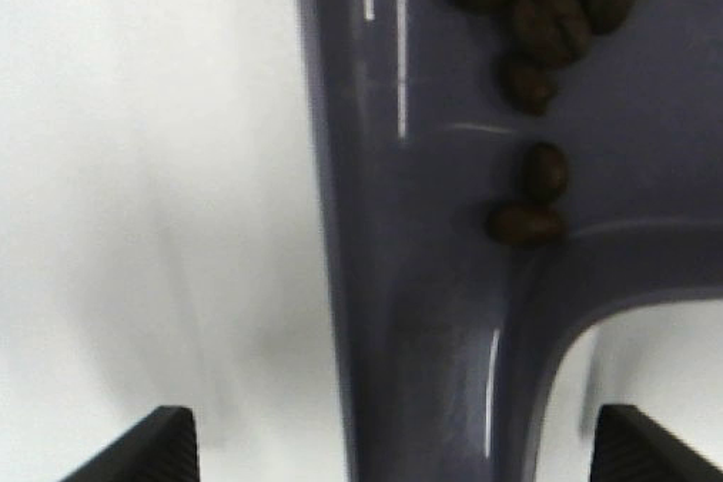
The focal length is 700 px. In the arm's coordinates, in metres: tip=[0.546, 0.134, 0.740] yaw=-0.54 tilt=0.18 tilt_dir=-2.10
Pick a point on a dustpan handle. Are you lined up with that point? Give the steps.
Dustpan handle: at (428, 388)
Going straight down, the gripper lands at: (393, 350)
Offset right in the picture ~ 0.008 m
Offset up in the picture ~ -0.009 m
Picture right, in the arm's axes = (cos(yaw), sin(yaw)) = (cos(-0.54), sin(-0.54)) = (0.858, -0.514)
Picture up, in the arm's axes = (-sin(yaw), cos(yaw)) = (0.514, 0.858)
Move = offset right * picture right + offset up * picture up = 0.008 * (0.858, -0.514) + (-0.009) * (0.514, 0.858) = (0.002, -0.012) m
New position = tip + move = (0.546, 0.134) + (0.002, -0.012) = (0.548, 0.122) m
Distance to move = sqrt(0.002**2 + (-0.012)**2) = 0.012 m
Lined up (within 0.02 m)? 0.012 < 0.02, so yes
